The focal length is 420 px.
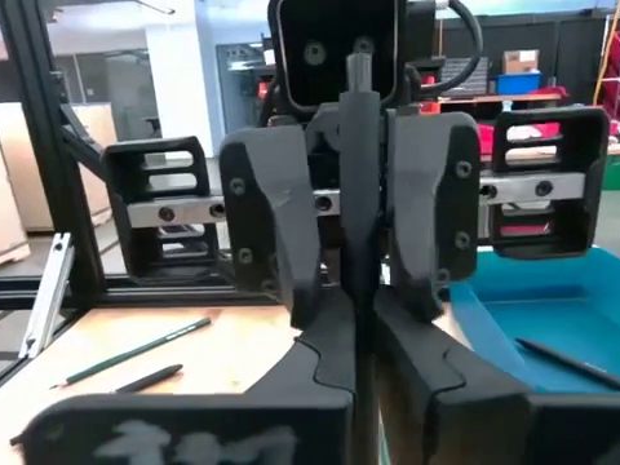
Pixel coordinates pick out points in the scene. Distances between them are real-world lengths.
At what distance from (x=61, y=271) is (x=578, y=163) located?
0.545m

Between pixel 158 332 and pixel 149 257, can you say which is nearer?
pixel 149 257

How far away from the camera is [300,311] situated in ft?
0.340

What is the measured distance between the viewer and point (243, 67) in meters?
4.910

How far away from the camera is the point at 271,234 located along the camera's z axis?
0.151 meters

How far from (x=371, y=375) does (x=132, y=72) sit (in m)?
5.494

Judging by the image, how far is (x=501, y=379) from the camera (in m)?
0.061

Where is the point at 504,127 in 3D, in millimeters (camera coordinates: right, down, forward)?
(77, -42, 163)

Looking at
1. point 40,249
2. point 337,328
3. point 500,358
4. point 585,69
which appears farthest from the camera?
point 585,69

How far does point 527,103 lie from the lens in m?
3.609

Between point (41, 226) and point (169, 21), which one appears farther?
point (169, 21)

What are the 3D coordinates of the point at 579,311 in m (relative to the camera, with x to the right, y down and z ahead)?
(0.310, 0.091, 0.469)

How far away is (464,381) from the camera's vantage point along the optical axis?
6.0 centimetres

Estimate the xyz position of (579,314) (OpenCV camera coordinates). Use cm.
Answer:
(30.6, 9.3, 46.4)

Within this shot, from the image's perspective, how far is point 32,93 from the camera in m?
0.475

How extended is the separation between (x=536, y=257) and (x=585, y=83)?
4762mm

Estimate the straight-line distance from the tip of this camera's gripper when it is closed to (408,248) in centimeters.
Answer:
2.2

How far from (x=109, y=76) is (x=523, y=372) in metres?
5.395

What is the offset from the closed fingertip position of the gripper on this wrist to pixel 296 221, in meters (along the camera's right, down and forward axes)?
(-0.017, -0.022, 0.007)

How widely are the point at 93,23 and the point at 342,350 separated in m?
5.610

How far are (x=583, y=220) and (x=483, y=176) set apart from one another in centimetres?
4.2

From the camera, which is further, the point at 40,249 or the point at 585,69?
the point at 585,69

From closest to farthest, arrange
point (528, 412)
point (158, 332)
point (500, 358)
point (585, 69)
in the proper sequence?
point (528, 412) < point (500, 358) < point (158, 332) < point (585, 69)

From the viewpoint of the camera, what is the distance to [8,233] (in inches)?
122.30

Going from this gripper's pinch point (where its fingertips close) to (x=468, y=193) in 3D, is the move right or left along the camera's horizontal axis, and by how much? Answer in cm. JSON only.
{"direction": "right", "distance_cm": 4.2}

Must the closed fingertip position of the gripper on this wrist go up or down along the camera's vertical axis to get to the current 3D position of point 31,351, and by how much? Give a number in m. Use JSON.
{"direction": "down", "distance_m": 0.112}

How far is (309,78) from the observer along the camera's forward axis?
17.3 centimetres
